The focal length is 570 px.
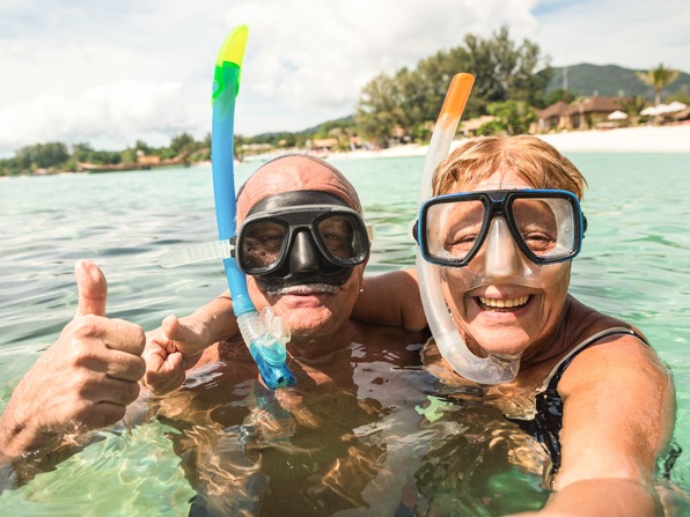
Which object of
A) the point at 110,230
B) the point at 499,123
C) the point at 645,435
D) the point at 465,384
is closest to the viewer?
the point at 645,435

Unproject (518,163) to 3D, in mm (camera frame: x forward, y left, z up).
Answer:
(1973, -601, 329)

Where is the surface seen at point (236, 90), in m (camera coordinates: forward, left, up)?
(2.28, 0.43, 0.67)

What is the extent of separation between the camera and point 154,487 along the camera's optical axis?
2.02 metres

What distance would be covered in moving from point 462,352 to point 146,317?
9.35ft

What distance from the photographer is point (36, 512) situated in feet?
6.11

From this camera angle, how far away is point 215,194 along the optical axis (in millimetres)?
2332

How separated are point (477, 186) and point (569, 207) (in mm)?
312

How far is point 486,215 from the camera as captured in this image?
72.9 inches

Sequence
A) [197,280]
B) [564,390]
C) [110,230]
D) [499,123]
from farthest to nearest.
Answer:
[499,123], [110,230], [197,280], [564,390]

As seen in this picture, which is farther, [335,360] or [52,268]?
[52,268]

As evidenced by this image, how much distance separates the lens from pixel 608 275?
4.77 meters

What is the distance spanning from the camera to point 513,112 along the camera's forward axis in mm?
38498

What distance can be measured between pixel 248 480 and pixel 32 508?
0.72 metres

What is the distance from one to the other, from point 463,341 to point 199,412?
1102mm

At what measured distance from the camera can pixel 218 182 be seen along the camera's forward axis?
7.44 feet

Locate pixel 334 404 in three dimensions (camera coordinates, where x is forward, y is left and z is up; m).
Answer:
(2.32, 0.04, -0.59)

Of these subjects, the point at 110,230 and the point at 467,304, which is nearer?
the point at 467,304

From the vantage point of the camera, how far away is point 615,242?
20.1ft

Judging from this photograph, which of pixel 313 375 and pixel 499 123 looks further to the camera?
pixel 499 123

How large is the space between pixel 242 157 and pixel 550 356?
61.2 m

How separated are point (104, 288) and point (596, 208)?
8.47 metres

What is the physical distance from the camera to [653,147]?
24.3m
